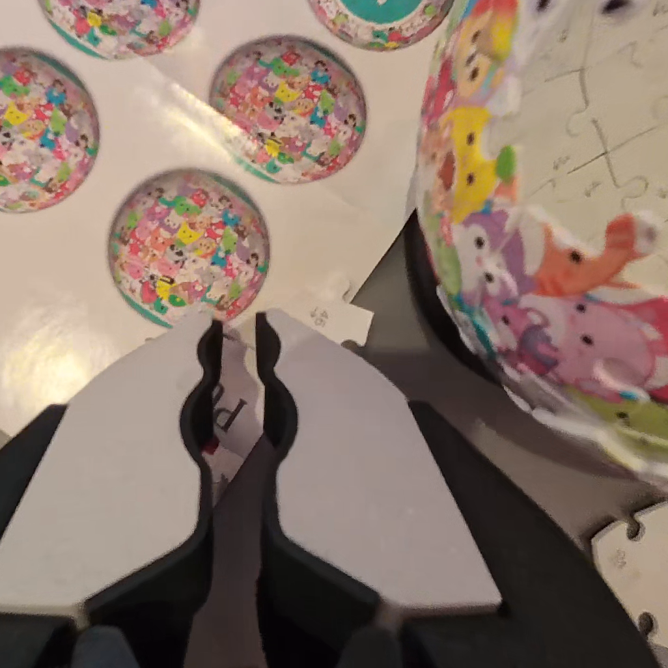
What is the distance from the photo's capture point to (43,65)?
0.140m

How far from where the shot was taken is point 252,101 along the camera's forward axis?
15.3cm

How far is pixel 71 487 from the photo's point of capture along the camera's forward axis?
71 millimetres

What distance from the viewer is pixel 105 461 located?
0.076 metres

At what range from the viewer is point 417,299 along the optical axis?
159mm

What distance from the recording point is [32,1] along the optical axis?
14.1 cm

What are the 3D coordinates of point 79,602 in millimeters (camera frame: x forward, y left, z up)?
(57, 31, -32)

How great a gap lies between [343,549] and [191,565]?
2.0 centimetres

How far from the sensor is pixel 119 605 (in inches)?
2.31

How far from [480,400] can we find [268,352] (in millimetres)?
71

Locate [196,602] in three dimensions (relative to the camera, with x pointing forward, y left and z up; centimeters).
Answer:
(7.2, 2.1, -3.9)

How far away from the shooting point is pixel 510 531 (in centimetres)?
7.6

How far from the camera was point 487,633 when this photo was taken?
2.46 inches

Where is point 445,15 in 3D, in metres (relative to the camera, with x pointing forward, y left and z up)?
(0.170, -0.030, 0.094)
